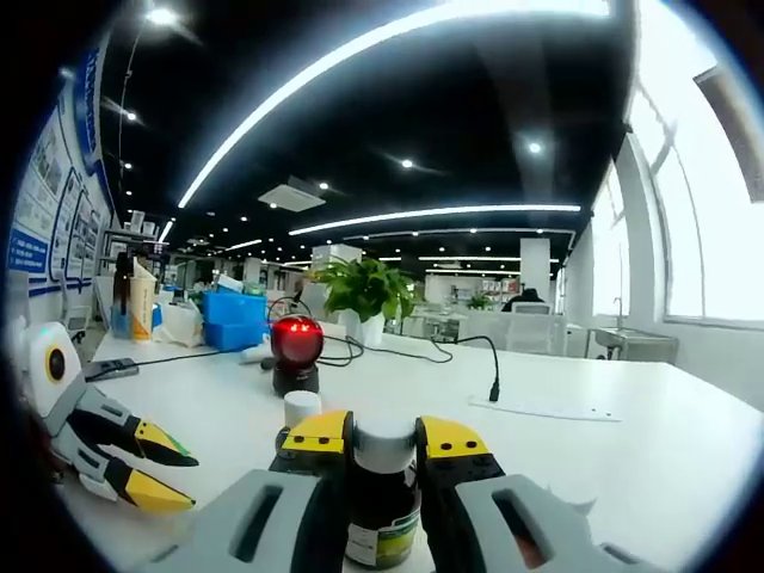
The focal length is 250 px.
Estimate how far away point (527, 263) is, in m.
4.748
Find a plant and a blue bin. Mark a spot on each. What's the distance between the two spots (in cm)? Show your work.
Plant: at (367, 287), depth: about 81.8 cm
Blue bin: at (223, 307), depth: about 52.0 cm
Gap in the image plane: about 33.7 cm
Depth gap = 81.8 - 52.0 = 29.8 cm
Total distance = sqrt(gap in the image plane^2 + depth gap^2) = sqrt(33.7^2 + 29.8^2) = 45.0 cm
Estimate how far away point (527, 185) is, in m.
3.112
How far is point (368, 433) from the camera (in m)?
0.095
